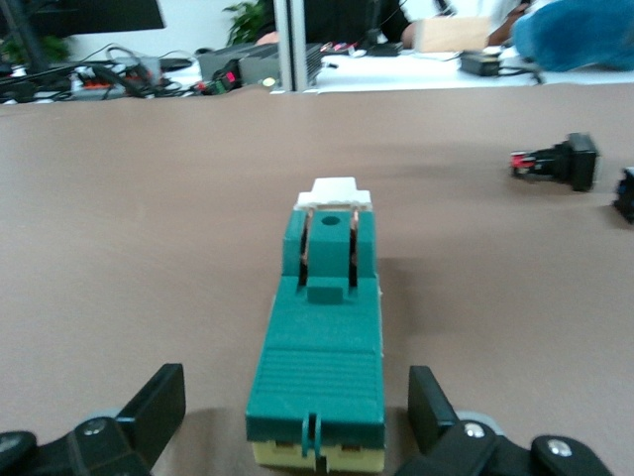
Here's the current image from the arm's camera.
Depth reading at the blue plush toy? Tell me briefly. Depth: 743 mm.
